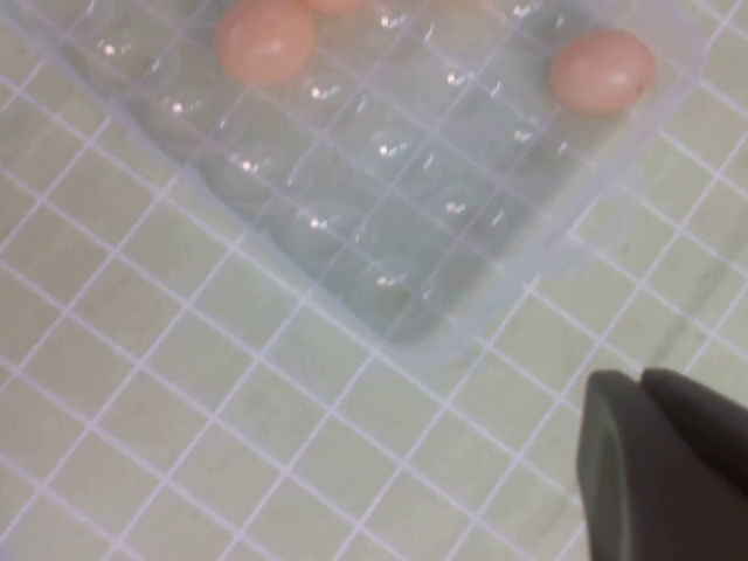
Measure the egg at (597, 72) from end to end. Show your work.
Physical size ≈ 5.1 cm
Endpoints: (551, 72), (655, 72)
Apparent size = 655 - 551 = 104 px
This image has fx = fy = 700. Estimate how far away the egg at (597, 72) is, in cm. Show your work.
Distance from the camera = focal length × physical size / apparent size = 700 × 5.1 / 104 = 34.3 cm
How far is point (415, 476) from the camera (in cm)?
37.5
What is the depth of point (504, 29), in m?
0.40
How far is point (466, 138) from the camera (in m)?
0.39
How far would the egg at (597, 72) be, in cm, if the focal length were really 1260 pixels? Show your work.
Distance from the camera = focal length × physical size / apparent size = 1260 × 5.1 / 104 = 61.8 cm
